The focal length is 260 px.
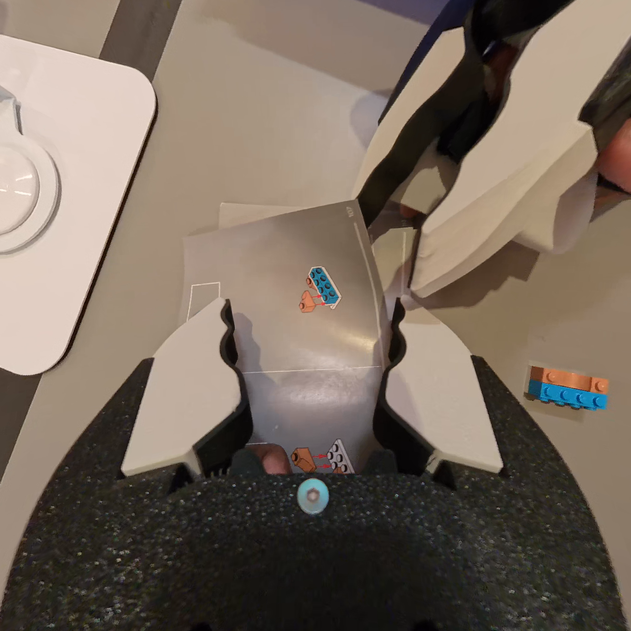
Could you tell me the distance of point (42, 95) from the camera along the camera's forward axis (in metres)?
0.193

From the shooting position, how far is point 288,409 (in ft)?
0.469

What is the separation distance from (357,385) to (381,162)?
0.109 metres

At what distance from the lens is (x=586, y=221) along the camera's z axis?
0.316 feet

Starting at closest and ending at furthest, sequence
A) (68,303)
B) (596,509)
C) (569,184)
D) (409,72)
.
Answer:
1. (569,184)
2. (409,72)
3. (596,509)
4. (68,303)

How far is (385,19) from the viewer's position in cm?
17.8

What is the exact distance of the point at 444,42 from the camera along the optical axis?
10.8 cm

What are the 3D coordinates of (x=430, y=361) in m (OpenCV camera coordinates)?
(0.037, 0.015, 0.086)

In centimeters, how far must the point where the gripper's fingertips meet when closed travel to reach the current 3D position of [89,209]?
17.3

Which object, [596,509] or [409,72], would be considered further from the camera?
[596,509]

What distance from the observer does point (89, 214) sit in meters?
0.184

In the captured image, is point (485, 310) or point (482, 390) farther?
point (485, 310)

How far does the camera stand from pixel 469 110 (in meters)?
0.115

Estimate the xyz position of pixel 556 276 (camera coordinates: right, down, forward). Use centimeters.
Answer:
(14.4, -2.3, 15.8)

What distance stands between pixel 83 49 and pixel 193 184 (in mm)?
140

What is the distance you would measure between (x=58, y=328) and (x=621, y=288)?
0.356 m

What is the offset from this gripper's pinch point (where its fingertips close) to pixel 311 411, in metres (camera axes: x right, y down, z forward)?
(-0.001, 0.060, -0.003)

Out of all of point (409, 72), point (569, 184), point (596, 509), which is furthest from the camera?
point (596, 509)

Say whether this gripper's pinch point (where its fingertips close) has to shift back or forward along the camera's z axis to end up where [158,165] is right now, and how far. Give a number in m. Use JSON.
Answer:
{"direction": "forward", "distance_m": 0.042}

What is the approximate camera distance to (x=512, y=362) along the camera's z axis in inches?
6.18

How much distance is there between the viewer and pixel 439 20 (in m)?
0.116

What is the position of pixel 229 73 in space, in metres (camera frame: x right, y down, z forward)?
(-0.060, -0.170, 0.186)

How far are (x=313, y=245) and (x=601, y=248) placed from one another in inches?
6.73

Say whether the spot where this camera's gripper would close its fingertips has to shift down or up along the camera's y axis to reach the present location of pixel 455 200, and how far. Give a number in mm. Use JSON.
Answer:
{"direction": "up", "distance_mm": 25}

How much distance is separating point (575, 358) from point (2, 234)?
1.242ft

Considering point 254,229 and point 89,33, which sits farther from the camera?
point 89,33

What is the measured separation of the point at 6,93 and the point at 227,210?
0.181 m
